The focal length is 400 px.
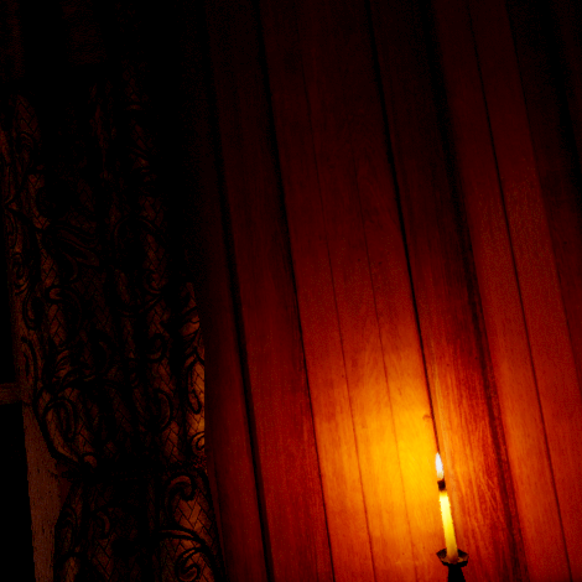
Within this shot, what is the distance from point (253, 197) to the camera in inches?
42.5

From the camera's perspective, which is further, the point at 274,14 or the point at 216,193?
the point at 274,14

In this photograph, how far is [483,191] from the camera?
1.07 meters

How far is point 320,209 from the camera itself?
1070 mm

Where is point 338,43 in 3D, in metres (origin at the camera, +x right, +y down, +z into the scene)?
(0.13, -0.67, 1.14)

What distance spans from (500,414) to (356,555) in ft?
1.64

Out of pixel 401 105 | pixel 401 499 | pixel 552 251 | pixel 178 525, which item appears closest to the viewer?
pixel 178 525

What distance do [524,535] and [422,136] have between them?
103cm

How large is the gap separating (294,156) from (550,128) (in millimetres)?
666

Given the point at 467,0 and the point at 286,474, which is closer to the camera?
the point at 286,474

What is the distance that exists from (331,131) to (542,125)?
55 cm

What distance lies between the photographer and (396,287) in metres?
1.03

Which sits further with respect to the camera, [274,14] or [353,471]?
[274,14]

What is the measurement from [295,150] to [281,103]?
0.45ft

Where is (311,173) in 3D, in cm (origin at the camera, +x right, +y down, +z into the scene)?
(5, -31, 109)

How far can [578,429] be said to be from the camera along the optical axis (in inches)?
38.2

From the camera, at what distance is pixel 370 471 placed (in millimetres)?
966

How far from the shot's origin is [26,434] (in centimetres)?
98

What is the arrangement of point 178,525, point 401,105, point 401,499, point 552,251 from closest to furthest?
point 178,525
point 401,499
point 552,251
point 401,105

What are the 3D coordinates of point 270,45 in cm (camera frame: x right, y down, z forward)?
(-6, -67, 114)

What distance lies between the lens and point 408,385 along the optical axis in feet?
3.26

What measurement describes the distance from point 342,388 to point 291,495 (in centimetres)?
30

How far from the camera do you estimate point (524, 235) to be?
3.43ft
